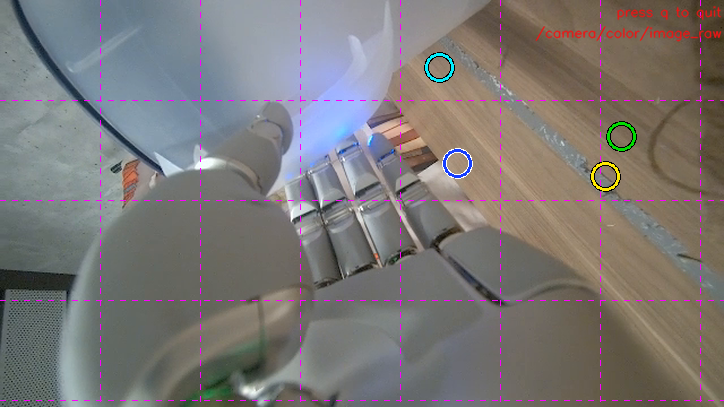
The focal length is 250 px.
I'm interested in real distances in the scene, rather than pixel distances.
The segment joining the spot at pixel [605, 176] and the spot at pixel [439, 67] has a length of 225 millimeters.
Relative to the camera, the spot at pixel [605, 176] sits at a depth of 202 millimeters.
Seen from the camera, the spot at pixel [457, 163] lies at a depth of 457 millimeters.
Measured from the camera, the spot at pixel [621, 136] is 175 millimeters away.
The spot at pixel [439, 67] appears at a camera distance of 343 millimeters.
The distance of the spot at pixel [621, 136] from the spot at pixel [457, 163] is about 283 millimeters.
